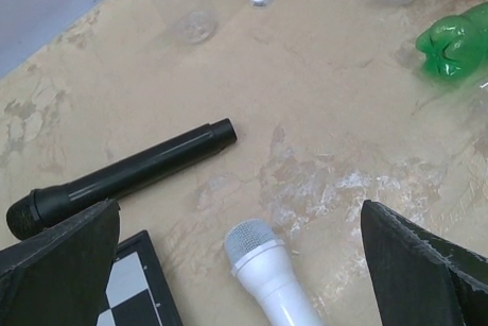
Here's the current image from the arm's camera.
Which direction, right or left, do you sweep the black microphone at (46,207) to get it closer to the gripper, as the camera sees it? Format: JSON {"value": "right"}
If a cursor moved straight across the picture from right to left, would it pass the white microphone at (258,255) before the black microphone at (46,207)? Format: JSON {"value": "yes"}
